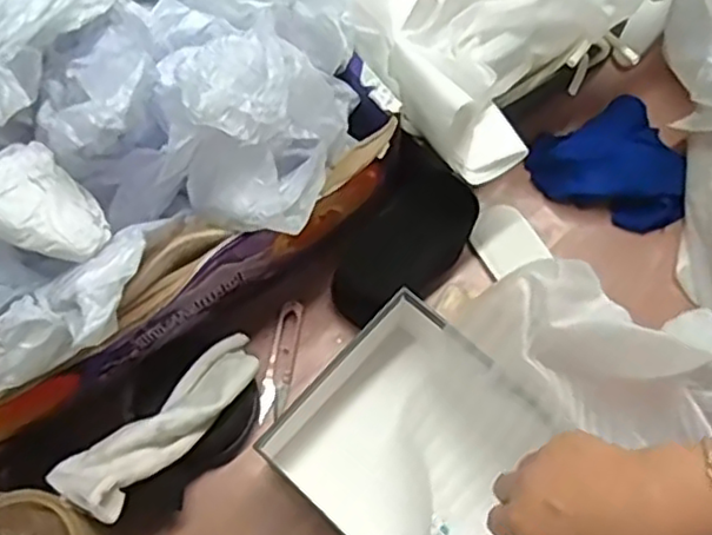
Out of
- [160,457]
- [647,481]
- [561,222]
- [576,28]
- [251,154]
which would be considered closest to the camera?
[647,481]

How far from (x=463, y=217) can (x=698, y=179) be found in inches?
8.18

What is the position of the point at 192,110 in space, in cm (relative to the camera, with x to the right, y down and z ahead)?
(-9.1, -8.7, 42.0)

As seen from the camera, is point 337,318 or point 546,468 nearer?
point 546,468

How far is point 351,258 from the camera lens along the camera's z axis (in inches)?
24.97

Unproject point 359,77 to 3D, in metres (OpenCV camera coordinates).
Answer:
(0.003, -0.139, 0.550)

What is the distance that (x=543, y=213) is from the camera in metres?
0.679

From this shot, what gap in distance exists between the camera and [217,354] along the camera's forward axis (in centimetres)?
58.1

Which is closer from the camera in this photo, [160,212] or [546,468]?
[546,468]

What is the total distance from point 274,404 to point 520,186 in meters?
0.294

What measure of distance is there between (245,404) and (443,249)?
20.5cm

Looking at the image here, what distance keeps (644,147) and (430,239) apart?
208mm

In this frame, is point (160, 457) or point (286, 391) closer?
point (160, 457)

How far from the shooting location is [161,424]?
0.530 m

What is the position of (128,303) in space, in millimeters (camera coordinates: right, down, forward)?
(-146, 23, 485)

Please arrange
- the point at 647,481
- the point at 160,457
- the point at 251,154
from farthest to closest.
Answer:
the point at 160,457
the point at 251,154
the point at 647,481

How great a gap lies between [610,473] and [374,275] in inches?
10.94

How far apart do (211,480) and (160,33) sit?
327mm

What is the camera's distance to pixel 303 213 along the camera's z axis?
0.499 metres

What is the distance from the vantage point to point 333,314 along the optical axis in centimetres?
63.6

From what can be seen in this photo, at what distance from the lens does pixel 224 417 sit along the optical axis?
0.562 m

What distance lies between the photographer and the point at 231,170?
478 mm

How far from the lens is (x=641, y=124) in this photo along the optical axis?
0.671 m
